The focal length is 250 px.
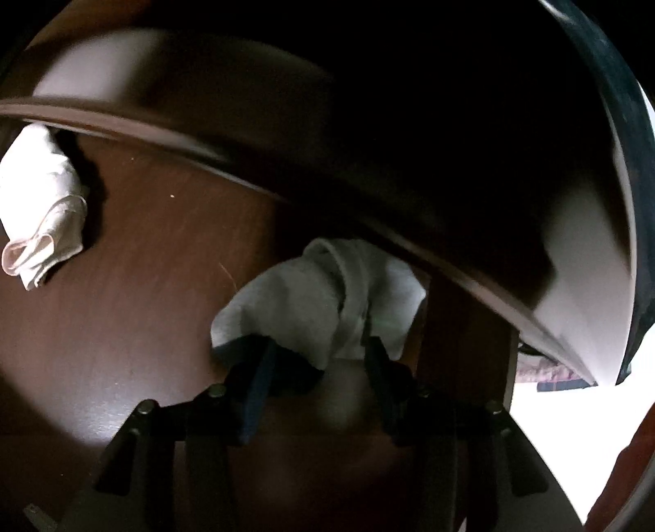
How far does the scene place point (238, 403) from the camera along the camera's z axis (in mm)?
71

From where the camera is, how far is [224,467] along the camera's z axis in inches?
1.78

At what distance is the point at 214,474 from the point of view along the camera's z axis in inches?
1.66

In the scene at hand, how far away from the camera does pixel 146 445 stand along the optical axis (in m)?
0.049

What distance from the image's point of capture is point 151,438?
2.06 inches

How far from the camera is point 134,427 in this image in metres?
0.053
